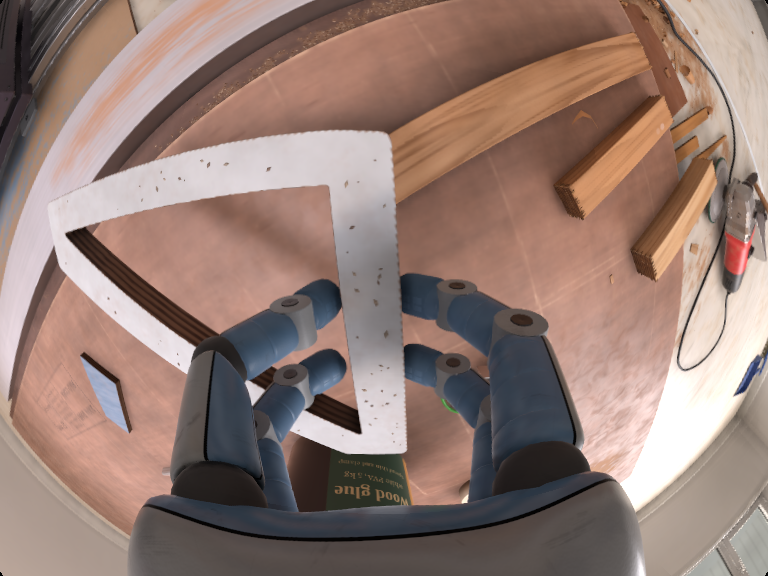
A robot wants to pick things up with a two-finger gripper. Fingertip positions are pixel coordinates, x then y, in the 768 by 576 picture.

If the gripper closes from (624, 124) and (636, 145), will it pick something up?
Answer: No

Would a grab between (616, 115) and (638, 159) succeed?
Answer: Yes

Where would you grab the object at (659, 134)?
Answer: [[622, 102], [638, 165]]

